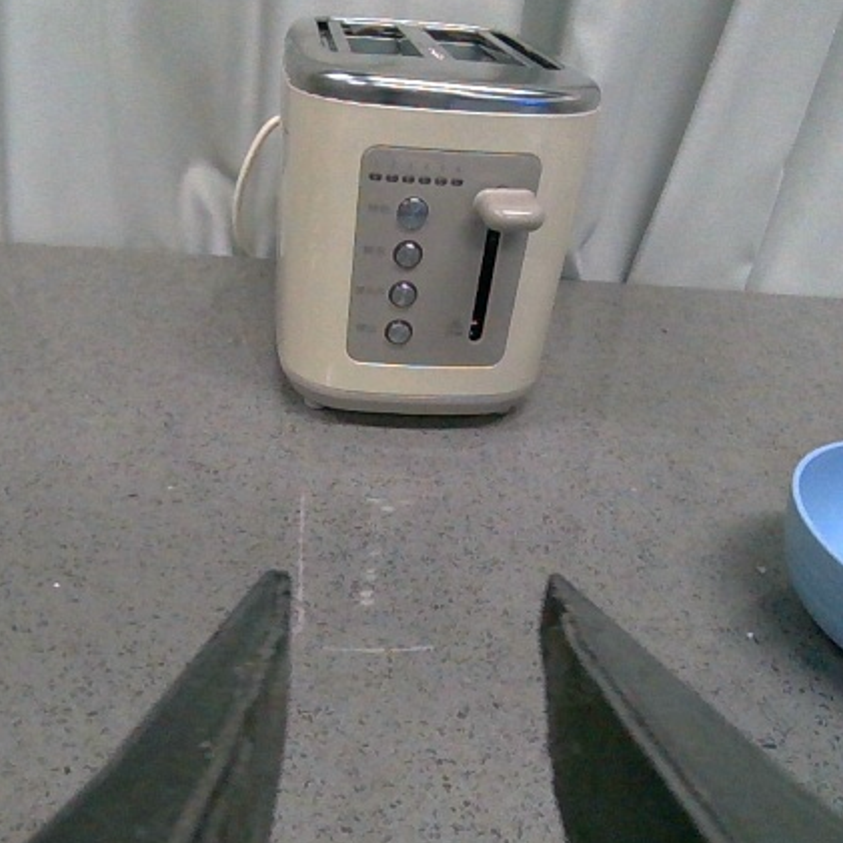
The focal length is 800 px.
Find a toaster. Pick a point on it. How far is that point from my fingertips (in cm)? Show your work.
Where the fingertips would meet: pixel (412, 595), depth ≈ 10.2 cm
Toaster: pixel (437, 139), depth ≈ 37.4 cm
Ahead = object depth - fingertip depth = 37.4 - 10.2 = 27.2 cm
Right of the fingertips ≈ 3.9 cm
Down from the fingertips ≈ -16.5 cm
Distance = sqrt(ahead^2 + right^2 + down^2) = sqrt(27.2^2 + 3.9^2 + (-16.5)^2) = 32.1 cm
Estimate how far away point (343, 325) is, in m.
0.423
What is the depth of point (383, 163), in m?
0.380
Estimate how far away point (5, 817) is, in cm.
25.7
